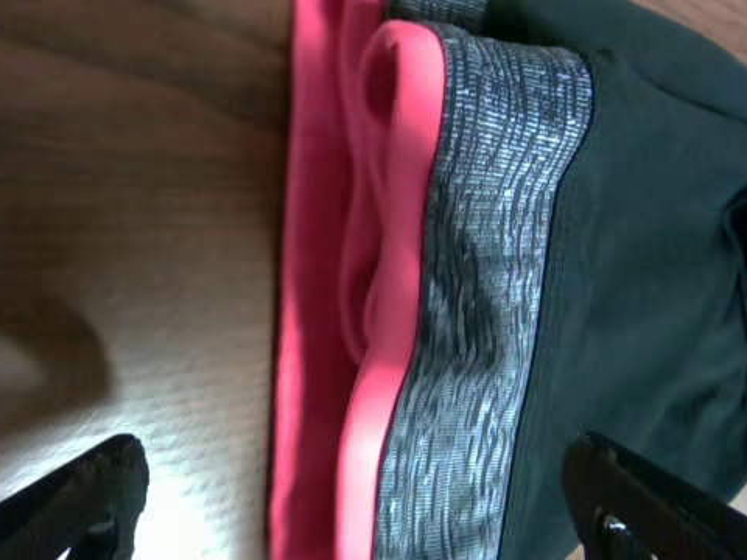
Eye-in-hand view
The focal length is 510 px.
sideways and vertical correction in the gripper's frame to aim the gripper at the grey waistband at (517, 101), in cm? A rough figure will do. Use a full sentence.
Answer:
The gripper should go 3 cm to the right and 6 cm up.
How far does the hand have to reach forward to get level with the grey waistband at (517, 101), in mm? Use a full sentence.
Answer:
Depth-wise, along the approach, the grey waistband at (517, 101) lies in front of the fingers by 38 mm.
